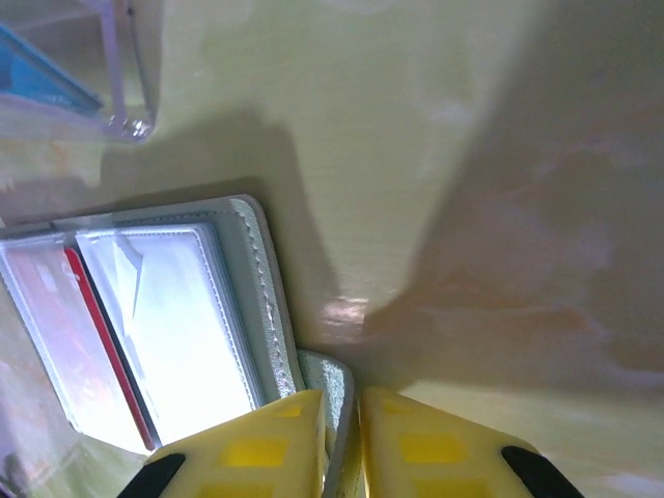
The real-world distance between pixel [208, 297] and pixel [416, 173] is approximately 6.2 centimetres.
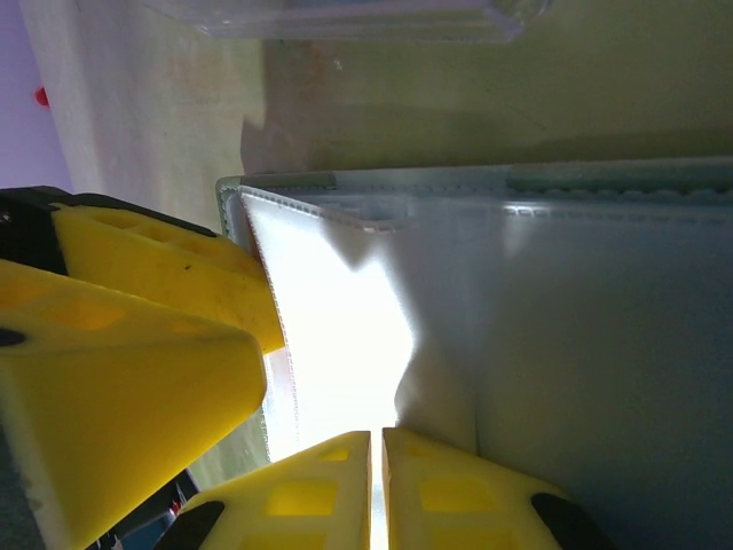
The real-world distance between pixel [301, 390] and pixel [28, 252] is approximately 7.8 centimetres.
